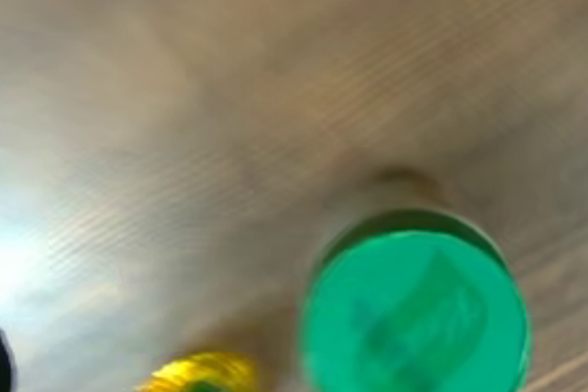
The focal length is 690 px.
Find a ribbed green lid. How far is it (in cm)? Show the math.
Pixel: (414, 312)
Opposite edges: (303, 337), (529, 337)
Size in pixels = 529 − 303 = 226 px
Actual size ≈ 6.5 cm
Depth = focal length × actual size / size in pixels = 690 × 6.5 / 226 = 19.8 cm
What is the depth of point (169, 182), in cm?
29.2
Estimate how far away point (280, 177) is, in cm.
28.7
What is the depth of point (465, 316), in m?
0.20
